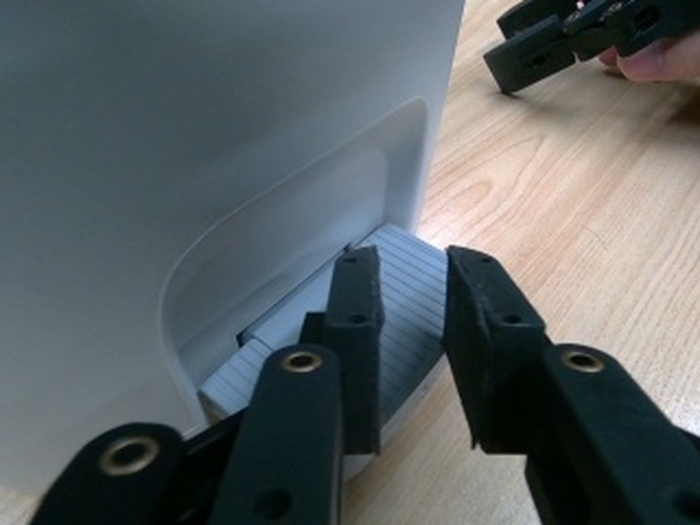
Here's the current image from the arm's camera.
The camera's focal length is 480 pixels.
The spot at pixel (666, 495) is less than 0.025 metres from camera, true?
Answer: no
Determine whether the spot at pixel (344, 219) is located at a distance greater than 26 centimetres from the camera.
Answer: no
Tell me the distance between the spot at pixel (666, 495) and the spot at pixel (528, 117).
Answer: 22.3 centimetres
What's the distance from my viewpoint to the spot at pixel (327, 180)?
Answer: 8.9 centimetres
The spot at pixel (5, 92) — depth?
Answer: 5.3 centimetres
